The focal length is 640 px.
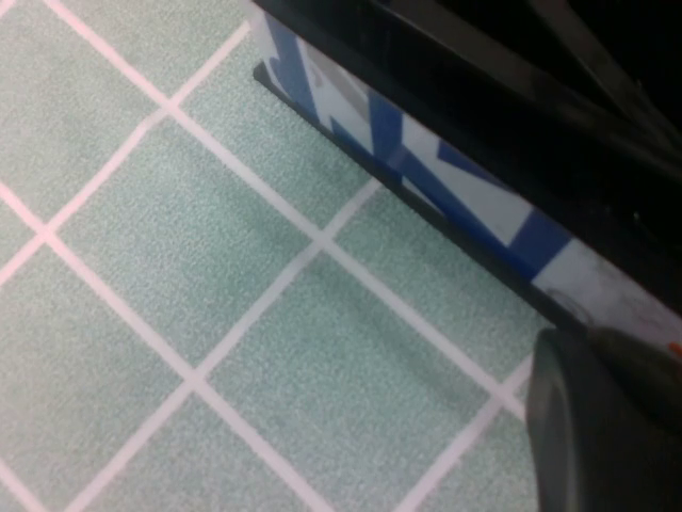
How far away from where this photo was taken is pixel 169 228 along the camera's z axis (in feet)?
0.521

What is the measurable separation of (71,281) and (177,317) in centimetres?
2.9

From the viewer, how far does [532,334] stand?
0.471 feet

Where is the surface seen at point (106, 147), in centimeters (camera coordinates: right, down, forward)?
(-5.8, -3.1, 16.4)

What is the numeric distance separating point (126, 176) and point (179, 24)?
45 mm

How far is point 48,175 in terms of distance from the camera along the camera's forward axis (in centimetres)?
16.3

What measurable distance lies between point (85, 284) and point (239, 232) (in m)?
0.039

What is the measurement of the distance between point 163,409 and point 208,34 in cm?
9.7

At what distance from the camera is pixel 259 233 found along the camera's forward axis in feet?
0.512

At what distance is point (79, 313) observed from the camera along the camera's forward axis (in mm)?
157

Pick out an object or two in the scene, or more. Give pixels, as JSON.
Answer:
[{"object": "printed strip", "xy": [426, 181]}]

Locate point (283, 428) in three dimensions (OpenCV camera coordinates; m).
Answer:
(-0.012, 0.035, 0.145)

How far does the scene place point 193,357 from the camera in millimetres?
151

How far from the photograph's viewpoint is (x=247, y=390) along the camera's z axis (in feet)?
0.484

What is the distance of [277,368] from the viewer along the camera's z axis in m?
0.148
